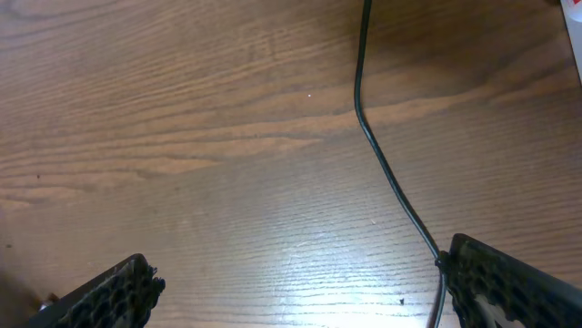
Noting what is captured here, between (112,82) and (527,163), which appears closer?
(527,163)

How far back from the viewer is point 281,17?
0.274m

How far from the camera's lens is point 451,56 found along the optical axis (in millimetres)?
239

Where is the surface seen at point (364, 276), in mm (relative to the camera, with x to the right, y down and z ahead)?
(68, 102, 264)

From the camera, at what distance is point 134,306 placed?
8.6 cm

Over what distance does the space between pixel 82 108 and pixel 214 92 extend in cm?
17.1

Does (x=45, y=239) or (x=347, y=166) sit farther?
(x=45, y=239)

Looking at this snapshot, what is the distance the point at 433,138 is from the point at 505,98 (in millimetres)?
61

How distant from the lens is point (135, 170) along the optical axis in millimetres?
324

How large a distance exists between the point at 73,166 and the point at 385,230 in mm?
355

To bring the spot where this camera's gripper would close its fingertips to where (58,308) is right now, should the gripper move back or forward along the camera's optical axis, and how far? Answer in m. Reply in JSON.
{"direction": "back", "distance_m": 0.031}

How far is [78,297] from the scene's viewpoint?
0.222 ft

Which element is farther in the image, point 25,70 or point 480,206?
point 25,70

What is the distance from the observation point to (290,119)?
0.276 metres

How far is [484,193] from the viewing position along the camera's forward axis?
0.237 metres

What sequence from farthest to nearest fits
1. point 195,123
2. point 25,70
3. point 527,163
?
1. point 25,70
2. point 195,123
3. point 527,163

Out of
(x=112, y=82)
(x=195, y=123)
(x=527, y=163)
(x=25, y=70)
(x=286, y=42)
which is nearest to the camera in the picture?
(x=527, y=163)

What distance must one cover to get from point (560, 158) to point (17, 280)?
59.9cm

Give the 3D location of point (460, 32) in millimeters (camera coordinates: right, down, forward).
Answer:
(140, -105, 237)

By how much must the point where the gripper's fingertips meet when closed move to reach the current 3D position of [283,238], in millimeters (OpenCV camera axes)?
(-5, 37, 188)

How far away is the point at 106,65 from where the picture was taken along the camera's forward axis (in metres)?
0.328

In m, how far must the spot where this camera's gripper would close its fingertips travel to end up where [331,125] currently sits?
0.189

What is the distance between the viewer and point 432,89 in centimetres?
24.4

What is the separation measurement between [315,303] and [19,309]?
391mm

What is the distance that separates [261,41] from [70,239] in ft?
1.061

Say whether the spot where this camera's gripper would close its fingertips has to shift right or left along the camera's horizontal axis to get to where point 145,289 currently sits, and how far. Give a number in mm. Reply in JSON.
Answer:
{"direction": "left", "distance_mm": 45}

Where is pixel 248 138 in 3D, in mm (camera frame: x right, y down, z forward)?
(-38, -24, 288)
